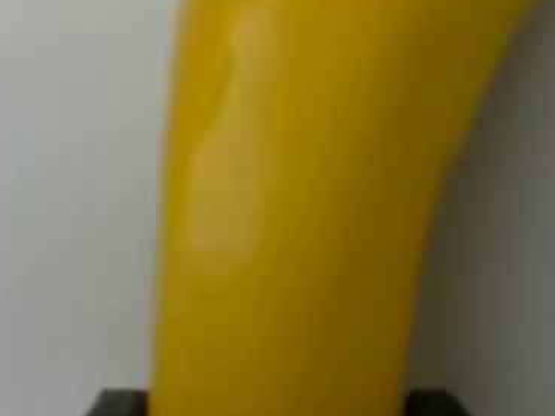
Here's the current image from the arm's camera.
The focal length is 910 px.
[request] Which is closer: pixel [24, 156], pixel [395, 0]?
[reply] Pixel [395, 0]
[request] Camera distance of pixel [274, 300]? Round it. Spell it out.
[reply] Nine centimetres
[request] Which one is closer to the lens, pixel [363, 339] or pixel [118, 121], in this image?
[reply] Pixel [363, 339]
